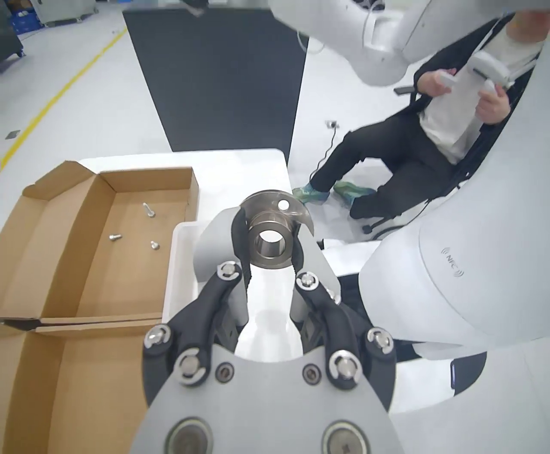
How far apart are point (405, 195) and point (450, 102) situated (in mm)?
385

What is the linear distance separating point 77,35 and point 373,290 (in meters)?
5.44

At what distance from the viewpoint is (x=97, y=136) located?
1715mm

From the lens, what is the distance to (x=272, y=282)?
0.40 m

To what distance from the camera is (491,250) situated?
0.654 ft

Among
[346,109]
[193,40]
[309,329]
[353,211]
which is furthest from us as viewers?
[346,109]

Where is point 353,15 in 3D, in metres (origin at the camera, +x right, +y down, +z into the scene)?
(0.153, -0.382, 0.337)

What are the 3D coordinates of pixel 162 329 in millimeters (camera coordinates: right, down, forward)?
(-38, 36, 73)

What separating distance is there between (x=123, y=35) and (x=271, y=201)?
15.741 ft

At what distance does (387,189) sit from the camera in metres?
0.92

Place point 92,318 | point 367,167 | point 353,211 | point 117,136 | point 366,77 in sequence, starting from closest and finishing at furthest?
point 92,318 → point 366,77 → point 353,211 → point 367,167 → point 117,136

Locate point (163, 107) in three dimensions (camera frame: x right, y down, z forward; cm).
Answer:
(-54.3, -63.5, 103.7)

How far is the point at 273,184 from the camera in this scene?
0.54m

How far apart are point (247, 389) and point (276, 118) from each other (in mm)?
1285

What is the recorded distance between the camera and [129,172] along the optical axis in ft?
1.49

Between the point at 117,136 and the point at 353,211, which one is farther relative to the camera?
the point at 117,136

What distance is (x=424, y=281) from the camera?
284 millimetres

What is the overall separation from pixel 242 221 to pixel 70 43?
4.96 m

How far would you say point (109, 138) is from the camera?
1.71 meters

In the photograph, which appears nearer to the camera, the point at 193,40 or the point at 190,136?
the point at 193,40

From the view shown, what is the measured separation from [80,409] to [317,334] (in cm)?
44.3

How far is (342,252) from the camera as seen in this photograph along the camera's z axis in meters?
0.85

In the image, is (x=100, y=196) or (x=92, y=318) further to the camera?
(x=100, y=196)
